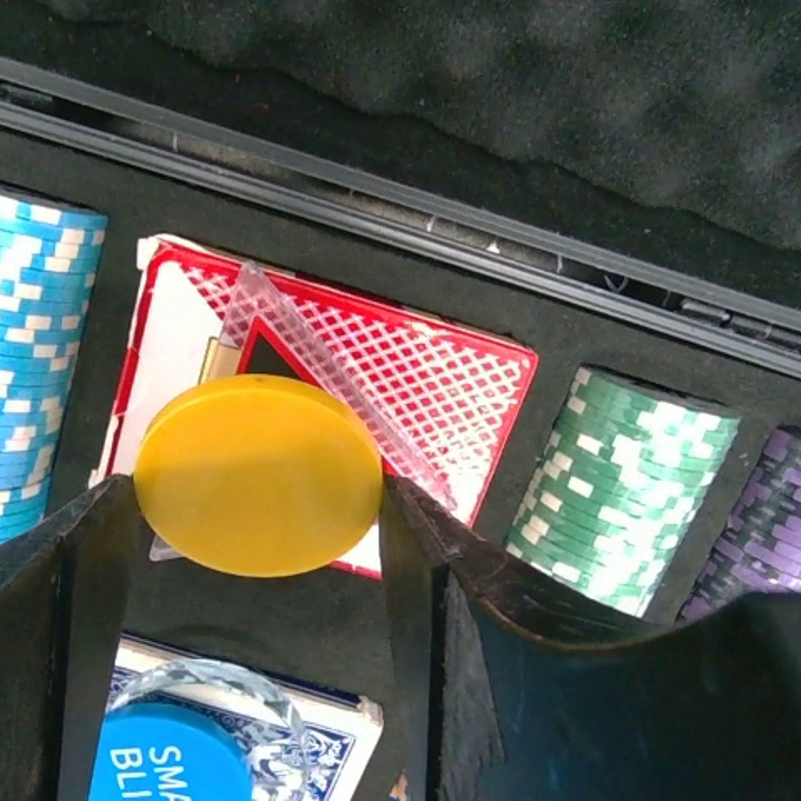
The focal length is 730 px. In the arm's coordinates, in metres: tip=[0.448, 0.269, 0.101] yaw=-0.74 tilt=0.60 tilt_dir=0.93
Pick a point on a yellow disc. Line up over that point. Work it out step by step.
Yellow disc: at (261, 453)
Going straight down, the gripper lands at: (255, 493)
Offset right in the picture ≈ 0.002 m
Offset up in the picture ≈ 0.010 m
Picture right, in the arm's axes = (cos(yaw), sin(yaw)) = (cos(-0.74), sin(-0.74)) = (0.738, -0.674)
Picture up, in the arm's axes = (-sin(yaw), cos(yaw)) = (0.674, 0.738)
Move = offset right × picture right + offset up × picture up = 0.002 × (0.738, -0.674) + 0.010 × (0.674, 0.738) = (0.008, 0.006) m
Target = tip + move = (0.448, 0.269) + (0.008, 0.006) = (0.456, 0.275) m
Length of the move = √(0.008² + 0.006²) = 0.010 m
Lined up already (within 0.02 m)? 0.010 < 0.02, so yes
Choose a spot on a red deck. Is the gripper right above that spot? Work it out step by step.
Red deck: at (428, 357)
Going straight down, the gripper lands at: (255, 493)
Offset right in the picture ≈ 0.037 m
Offset up in the picture ≈ 0.024 m
Picture right, in the arm's axes = (cos(yaw), sin(yaw)) = (cos(-0.74), sin(-0.74)) = (0.738, -0.674)
Picture up, in the arm's axes = (-sin(yaw), cos(yaw)) = (0.674, 0.738)
Move = offset right × picture right + offset up × picture up = 0.037 × (0.738, -0.674) + 0.024 × (0.674, 0.738) = (0.043, -0.007) m
Target = tip + move = (0.448, 0.269) + (0.043, -0.007) = (0.491, 0.262) m
Length of the move = √(0.043² + (-0.007)²) = 0.044 m
Lined up (within 0.02 m)? 0.044 ≥ 0.02, so no
